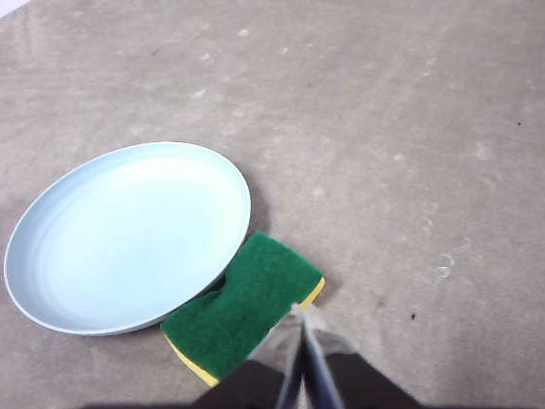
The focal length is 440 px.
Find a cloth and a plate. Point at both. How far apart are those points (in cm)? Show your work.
Cloth: pixel (242, 307), depth ≈ 29.3 cm
Plate: pixel (129, 235), depth ≈ 38.1 cm
Difference across the image ≈ 11.9 cm
Depth difference = 38.1 − 29.3 = 8.8 cm
Total distance = √(difference across the image² + depth difference²) = √(11.9² + 8.8²) = 14.8 cm
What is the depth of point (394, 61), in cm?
51.6
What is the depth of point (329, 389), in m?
0.087
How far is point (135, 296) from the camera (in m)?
0.340
